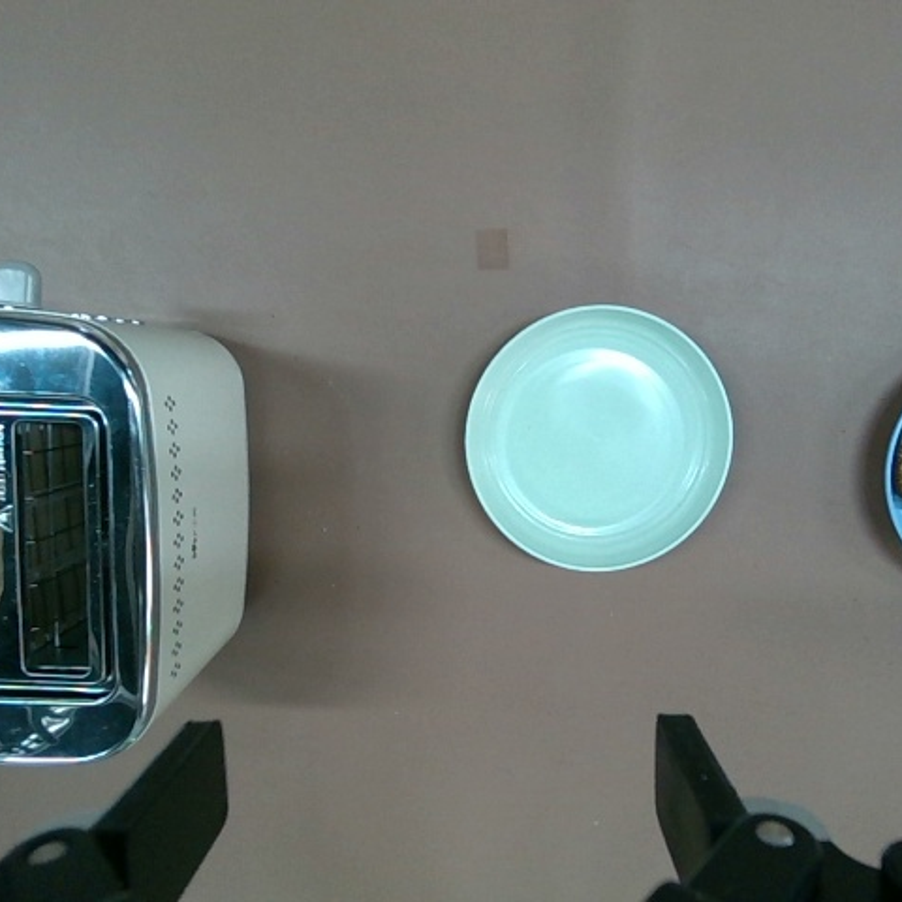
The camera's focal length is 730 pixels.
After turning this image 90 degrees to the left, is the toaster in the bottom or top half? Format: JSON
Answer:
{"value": "bottom"}
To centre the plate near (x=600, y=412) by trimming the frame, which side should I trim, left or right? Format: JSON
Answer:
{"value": "left"}
